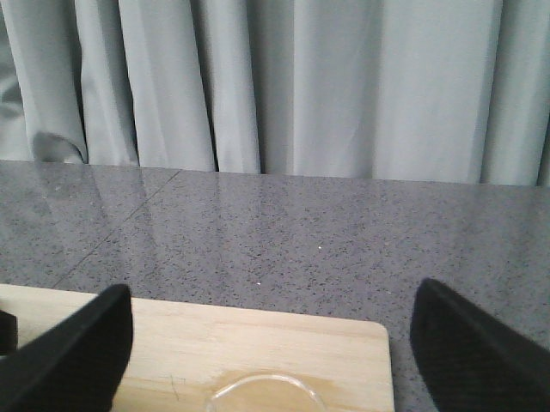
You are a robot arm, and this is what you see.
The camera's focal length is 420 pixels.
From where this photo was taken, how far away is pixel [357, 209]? Approx. 0.493 m.
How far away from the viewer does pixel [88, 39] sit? Approx. 0.568 m.
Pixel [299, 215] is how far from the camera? Approx. 0.482 m.
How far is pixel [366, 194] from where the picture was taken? Approx. 0.533 m.
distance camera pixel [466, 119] Approx. 0.524 m.
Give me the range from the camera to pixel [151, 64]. Approx. 0.558 m.
